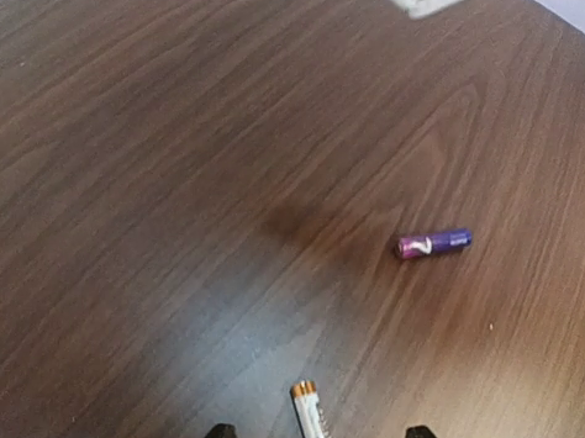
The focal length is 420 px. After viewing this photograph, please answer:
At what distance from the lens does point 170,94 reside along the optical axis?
24.7cm

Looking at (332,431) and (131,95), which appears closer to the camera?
(332,431)

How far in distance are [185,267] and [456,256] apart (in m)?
0.141

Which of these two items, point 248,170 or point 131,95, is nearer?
point 248,170

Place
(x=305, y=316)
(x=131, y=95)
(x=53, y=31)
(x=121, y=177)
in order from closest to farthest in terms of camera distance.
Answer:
(x=305, y=316)
(x=121, y=177)
(x=131, y=95)
(x=53, y=31)

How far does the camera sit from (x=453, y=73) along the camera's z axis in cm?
29.2

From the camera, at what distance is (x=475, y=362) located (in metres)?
0.183

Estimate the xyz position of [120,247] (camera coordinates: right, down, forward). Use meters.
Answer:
(-0.086, 0.014, 0.194)

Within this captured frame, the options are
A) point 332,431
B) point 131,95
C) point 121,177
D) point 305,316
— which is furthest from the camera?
point 131,95

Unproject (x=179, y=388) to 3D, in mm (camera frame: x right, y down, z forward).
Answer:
(-50, 73, 165)

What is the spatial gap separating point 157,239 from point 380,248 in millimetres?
113

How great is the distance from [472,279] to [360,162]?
0.091 metres

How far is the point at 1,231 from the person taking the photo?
0.190 m

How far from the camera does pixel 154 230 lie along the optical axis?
7.92 inches

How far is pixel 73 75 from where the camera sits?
9.86 inches

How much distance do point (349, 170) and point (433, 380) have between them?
0.122 m

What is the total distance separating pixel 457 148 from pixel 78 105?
246 mm

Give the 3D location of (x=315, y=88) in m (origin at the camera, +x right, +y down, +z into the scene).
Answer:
(0.014, -0.086, 0.263)

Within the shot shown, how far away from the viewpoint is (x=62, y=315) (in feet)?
0.570

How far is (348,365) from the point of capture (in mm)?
178

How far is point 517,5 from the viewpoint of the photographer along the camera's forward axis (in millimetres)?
383

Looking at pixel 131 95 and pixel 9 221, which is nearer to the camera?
pixel 9 221

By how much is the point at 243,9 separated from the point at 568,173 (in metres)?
0.280
